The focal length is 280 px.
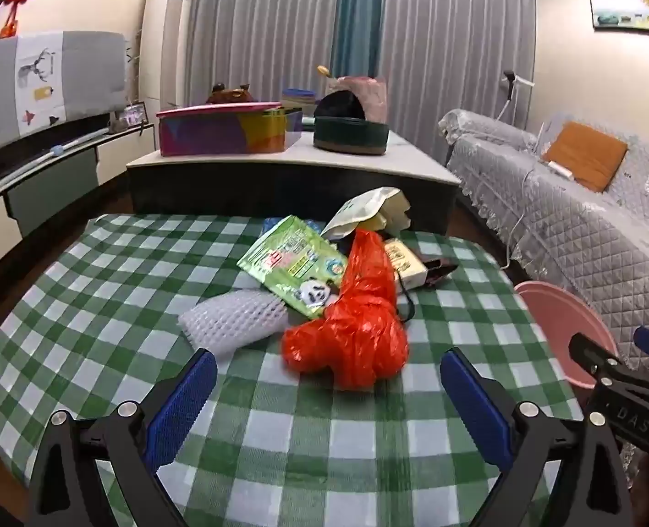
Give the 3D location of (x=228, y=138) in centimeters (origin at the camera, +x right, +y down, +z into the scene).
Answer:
(-16.0, -20.8, 41.6)

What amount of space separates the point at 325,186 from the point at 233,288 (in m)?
0.212

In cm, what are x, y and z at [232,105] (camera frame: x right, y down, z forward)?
(-14.2, -24.3, 37.0)

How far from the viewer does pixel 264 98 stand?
1.918 m

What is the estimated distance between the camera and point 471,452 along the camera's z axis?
15.5cm

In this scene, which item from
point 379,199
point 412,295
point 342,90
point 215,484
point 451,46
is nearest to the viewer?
point 215,484

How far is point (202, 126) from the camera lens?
0.403 meters

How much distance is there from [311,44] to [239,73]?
60.4 cm

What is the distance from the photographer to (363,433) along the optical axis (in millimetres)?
175

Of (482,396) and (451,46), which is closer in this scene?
(482,396)

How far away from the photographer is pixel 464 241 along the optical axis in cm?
44.3

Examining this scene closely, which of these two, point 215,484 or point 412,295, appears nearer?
point 215,484

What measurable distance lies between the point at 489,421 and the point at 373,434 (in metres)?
0.135

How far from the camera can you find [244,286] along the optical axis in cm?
30.7

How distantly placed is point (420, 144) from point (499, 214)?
1283 mm

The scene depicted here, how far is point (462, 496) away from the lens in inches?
4.97

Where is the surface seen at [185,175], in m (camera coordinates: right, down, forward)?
(-0.232, -0.148, 0.416)

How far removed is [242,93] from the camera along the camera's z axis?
1.628 ft

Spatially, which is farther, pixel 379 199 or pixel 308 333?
pixel 379 199

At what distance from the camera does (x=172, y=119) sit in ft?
1.298

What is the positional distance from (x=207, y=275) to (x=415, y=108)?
218.9cm

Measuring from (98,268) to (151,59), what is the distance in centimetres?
194.7

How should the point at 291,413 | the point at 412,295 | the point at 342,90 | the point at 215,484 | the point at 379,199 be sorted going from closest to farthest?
the point at 215,484 < the point at 291,413 < the point at 412,295 < the point at 379,199 < the point at 342,90
